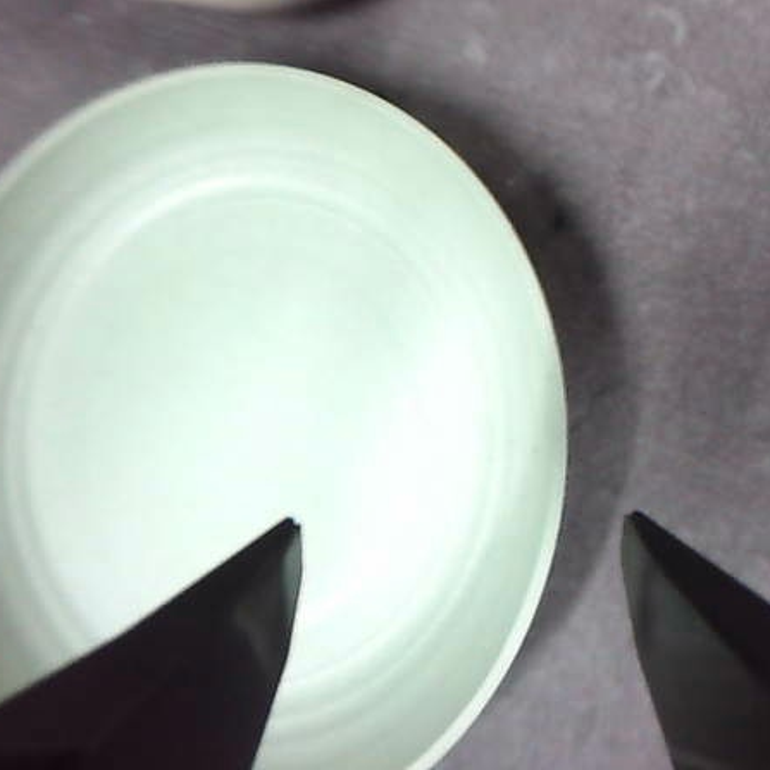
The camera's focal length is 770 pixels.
Along where the gripper points, the separation between its tips and the plate at (235,305) is 11 centimeters.
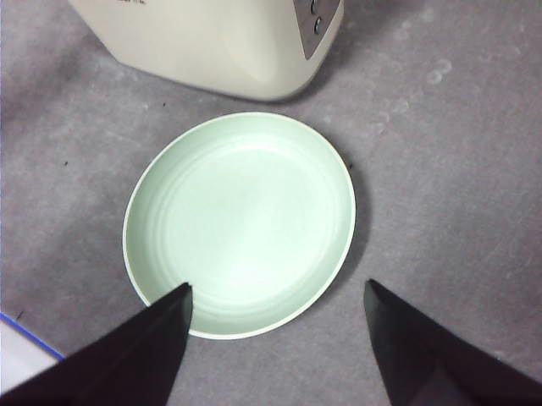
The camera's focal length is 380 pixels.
Along where the gripper points, the separation between its tips and the toaster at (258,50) is 22 centimeters.
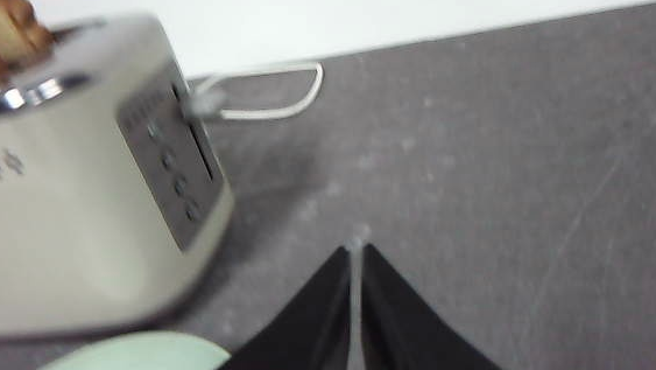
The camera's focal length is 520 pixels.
Along where the gripper points, the separation between its tips and the toaster is 17 centimeters.
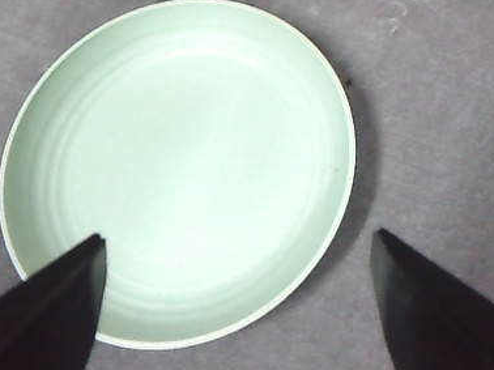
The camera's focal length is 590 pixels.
Along where the gripper points, the separation between its tips and the plate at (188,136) is 21 centimeters.
